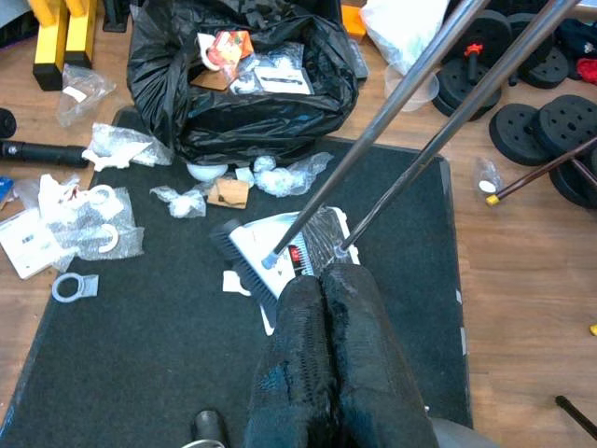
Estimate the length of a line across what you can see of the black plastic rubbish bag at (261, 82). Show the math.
Real span: about 49.1 cm
Edges: (128, 82), (356, 82)
Apparent span = 356 - 128 = 228 px
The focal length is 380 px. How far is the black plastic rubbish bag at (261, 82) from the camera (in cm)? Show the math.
Depth = focal length * real span / apparent span = 380 * 49.1 / 228 = 81.8 cm
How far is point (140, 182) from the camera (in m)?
0.902
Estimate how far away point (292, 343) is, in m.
0.069
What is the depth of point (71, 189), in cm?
85.3
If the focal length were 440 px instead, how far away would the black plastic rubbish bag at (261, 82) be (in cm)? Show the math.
Depth = focal length * real span / apparent span = 440 * 49.1 / 228 = 94.8 cm
